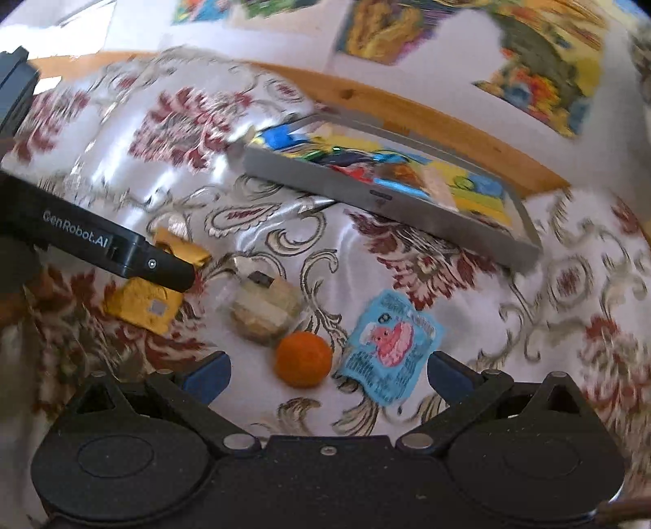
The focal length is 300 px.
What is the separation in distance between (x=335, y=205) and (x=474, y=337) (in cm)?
18.7

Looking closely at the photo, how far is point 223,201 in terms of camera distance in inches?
12.40

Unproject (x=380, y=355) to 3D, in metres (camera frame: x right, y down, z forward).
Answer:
(0.037, 0.055, 0.212)

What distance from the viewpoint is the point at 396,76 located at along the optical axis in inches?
19.54

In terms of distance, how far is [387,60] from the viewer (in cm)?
48.3

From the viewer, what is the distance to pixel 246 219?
0.873ft

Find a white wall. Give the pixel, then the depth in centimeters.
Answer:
[447,77], 46.1 centimeters

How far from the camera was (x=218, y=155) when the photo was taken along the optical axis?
0.343m

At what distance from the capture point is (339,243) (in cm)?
26.8

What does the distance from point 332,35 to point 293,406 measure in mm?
673

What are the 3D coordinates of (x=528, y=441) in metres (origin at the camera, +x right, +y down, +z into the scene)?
(0.043, 0.035, 0.048)

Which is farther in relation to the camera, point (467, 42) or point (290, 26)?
point (290, 26)

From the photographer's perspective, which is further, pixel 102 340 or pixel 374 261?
pixel 374 261

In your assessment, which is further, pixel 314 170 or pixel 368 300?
pixel 314 170

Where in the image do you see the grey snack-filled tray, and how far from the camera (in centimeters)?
(366,191), 29.8 centimeters

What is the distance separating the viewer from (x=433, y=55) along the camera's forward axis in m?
0.449

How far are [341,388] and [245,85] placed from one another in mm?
449

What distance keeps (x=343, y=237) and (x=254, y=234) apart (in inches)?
3.16

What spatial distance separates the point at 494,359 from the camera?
0.738 feet

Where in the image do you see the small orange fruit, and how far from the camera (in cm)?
[303,358], 18.9 cm
